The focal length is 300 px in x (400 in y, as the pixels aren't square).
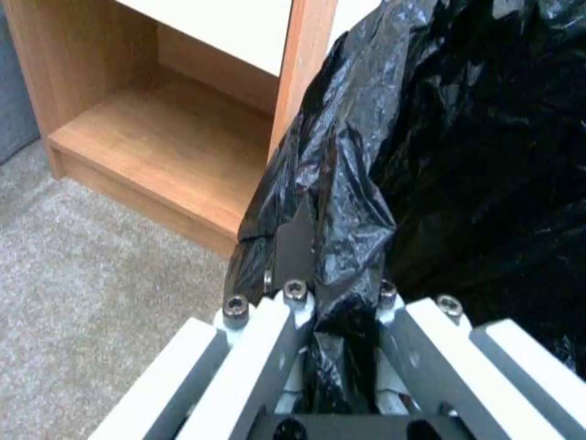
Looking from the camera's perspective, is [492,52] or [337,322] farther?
[492,52]

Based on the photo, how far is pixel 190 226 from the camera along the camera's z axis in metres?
0.516

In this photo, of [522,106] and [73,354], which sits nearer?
[522,106]

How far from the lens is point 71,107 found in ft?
1.721

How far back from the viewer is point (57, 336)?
0.394m

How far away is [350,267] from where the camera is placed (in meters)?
0.099

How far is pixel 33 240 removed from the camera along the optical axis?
0.461 meters

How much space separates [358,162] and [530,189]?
0.148 metres

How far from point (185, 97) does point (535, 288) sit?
65.8 centimetres

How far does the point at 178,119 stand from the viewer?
1.997 ft

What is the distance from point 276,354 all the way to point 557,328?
8.46 inches

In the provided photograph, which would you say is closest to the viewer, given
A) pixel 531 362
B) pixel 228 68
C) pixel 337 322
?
pixel 531 362

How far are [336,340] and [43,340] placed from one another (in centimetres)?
45.7

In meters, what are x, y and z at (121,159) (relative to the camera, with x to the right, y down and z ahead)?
(-0.294, -0.076, 0.508)

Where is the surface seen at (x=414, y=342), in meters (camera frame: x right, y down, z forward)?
(0.034, 0.026, 0.084)

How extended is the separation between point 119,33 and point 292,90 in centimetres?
44.1

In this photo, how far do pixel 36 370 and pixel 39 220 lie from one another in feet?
0.666

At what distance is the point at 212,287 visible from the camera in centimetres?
49.0

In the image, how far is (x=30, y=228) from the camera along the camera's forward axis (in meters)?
0.471

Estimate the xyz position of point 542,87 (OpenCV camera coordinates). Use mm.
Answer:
(136, -54, 163)

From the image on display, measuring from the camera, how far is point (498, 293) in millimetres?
206

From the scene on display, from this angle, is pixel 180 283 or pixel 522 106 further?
pixel 180 283

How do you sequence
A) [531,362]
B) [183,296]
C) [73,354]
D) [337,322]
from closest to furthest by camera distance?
[531,362]
[337,322]
[73,354]
[183,296]
